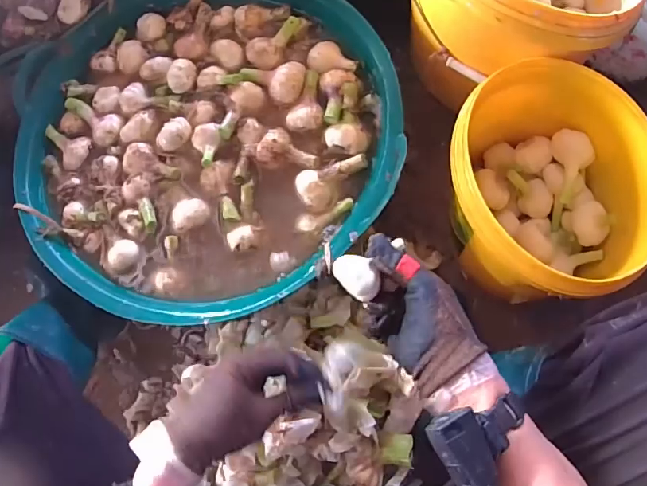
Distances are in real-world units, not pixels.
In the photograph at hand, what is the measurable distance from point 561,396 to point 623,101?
368mm

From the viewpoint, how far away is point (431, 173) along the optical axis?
762 millimetres

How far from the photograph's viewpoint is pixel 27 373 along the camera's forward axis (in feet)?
1.484

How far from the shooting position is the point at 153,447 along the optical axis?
32.9 centimetres

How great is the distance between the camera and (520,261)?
471 millimetres

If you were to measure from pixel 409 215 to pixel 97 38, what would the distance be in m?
0.560

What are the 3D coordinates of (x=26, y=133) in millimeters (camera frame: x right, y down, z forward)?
(-438, -185, 639)

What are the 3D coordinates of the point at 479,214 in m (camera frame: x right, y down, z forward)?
(0.159, -0.033, 0.484)

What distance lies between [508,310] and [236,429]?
0.527 meters

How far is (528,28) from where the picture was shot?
0.460m

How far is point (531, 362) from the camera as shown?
18.49 inches

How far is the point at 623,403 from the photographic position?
343 mm

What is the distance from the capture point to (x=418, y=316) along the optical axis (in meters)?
0.381

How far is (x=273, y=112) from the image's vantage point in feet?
2.183

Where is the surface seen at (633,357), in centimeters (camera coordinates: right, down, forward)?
(26.6, 8.2, 34.7)

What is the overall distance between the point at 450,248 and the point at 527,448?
420 mm
